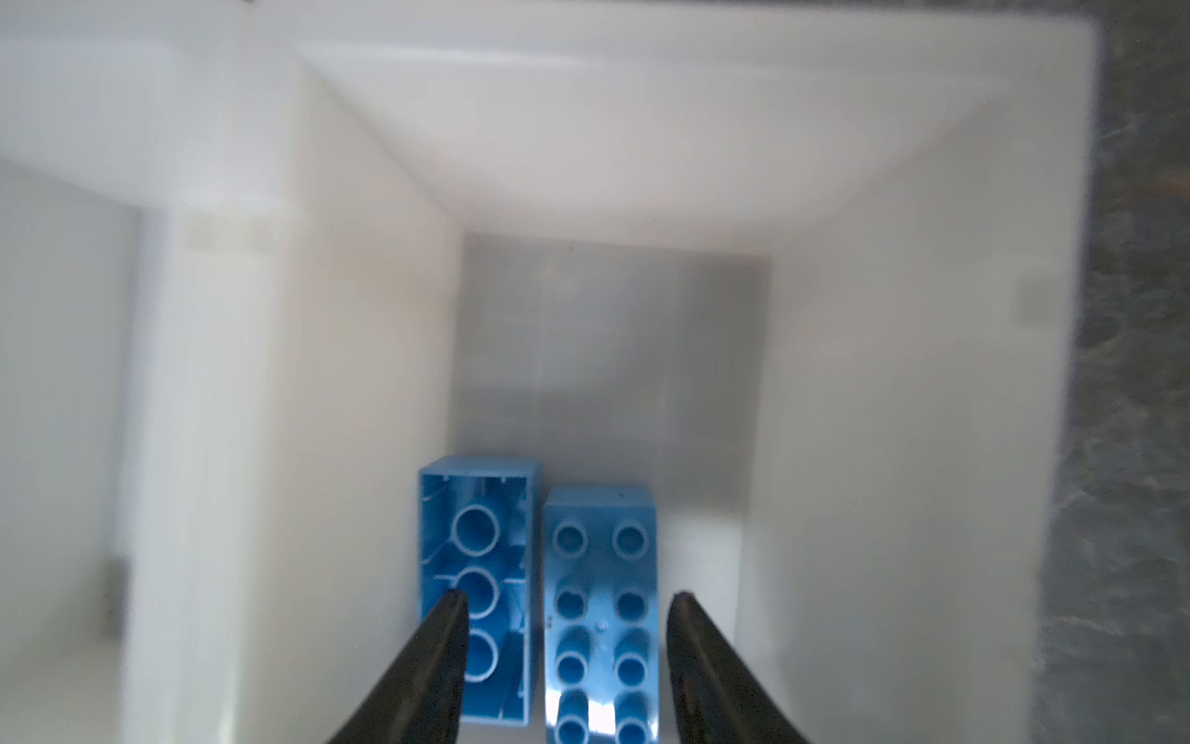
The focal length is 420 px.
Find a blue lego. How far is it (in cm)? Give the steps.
Pixel: (477, 491)
Edge pixels: (421, 589), (534, 592)
Size in the image = √((534 - 421)² + (592 - 589)²) = 113 px
Real size ≈ 3.0 cm
Distance = focal length × real size / size in the image = 420 × 3.0 / 113 = 11.2 cm
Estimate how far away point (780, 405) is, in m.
0.116
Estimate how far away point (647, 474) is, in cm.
13.3
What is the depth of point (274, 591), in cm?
6.8
